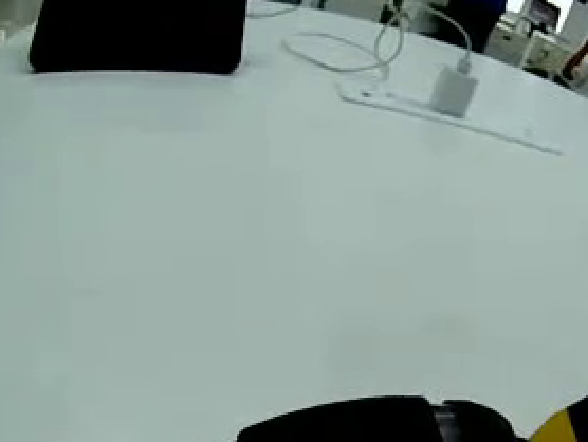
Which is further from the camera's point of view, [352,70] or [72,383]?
[352,70]

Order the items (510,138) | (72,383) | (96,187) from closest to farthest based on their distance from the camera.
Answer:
(72,383) → (96,187) → (510,138)

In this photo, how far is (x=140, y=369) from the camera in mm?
167

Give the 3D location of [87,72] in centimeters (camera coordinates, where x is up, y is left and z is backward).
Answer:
(15.2, 21.6, -41.0)

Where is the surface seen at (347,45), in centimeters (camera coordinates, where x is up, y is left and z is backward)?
(28.6, -7.7, -69.0)

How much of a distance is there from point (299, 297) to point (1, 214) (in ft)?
0.592

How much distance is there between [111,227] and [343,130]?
0.756ft

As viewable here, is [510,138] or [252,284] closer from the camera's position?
[252,284]

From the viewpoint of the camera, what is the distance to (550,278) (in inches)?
10.59

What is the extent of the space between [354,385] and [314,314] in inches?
1.66

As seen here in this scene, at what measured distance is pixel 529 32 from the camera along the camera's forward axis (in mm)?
3207

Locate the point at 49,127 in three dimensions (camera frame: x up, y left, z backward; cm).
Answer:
(7.4, 19.2, -30.8)

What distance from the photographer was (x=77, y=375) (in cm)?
15.8

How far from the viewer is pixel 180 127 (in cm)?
34.0

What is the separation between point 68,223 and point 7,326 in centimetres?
7.5

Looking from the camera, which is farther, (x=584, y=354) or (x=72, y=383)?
(x=584, y=354)

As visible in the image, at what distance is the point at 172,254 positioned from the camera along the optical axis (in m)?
0.224

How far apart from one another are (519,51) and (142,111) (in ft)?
12.054

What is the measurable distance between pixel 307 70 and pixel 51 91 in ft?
0.977

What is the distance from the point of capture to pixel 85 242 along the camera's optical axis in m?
0.219

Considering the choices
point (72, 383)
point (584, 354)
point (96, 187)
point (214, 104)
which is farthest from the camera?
point (214, 104)

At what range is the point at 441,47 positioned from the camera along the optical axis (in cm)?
92.0

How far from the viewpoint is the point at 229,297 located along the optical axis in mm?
208
